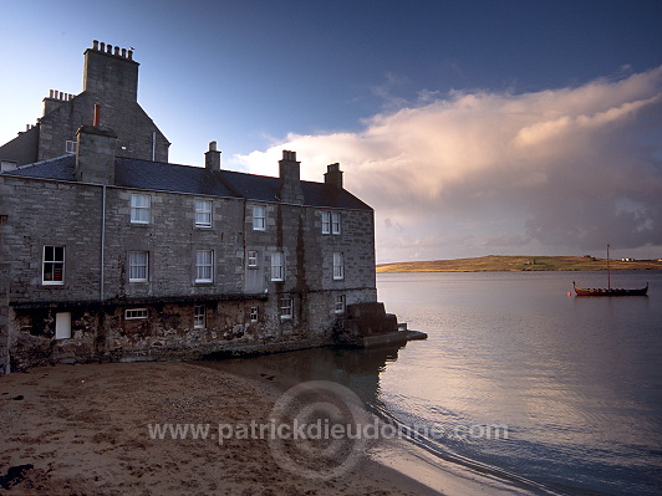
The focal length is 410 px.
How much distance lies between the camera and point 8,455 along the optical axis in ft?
29.0

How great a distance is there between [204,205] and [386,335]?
16.5 meters

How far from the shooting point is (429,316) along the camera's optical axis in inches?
2271

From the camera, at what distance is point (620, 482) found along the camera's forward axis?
11422 millimetres

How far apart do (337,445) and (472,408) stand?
7764 mm

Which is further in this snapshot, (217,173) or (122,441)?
(217,173)

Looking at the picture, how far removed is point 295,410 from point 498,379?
12831mm

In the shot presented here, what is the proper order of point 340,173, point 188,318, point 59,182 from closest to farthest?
point 59,182 < point 188,318 < point 340,173

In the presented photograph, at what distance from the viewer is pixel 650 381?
22.4 m

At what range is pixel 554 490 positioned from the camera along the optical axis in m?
10.9

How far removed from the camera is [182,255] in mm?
22686

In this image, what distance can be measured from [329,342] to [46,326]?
16.8 m

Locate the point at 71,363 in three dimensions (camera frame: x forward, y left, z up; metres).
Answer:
(18.75, 11.81, -5.27)

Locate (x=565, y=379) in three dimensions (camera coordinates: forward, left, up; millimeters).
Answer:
(22782, -12966, -7299)

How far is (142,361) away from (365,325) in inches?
598

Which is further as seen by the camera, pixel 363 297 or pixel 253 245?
pixel 363 297

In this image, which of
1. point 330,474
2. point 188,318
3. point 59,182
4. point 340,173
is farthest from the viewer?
point 340,173

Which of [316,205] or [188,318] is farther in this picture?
[316,205]

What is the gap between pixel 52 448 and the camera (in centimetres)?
951

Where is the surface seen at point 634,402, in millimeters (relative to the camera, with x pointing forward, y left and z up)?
(18719, -13763, -7015)

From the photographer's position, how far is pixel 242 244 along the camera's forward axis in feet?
82.3

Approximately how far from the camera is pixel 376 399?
1815 centimetres

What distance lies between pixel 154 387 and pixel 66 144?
61.5ft
